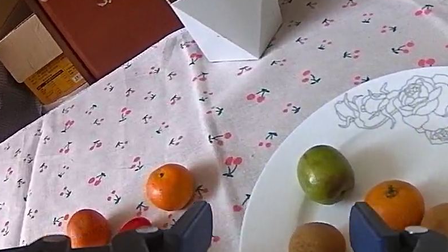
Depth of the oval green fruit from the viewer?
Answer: Around 222 millimeters.
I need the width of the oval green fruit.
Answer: About 29 millimeters across.
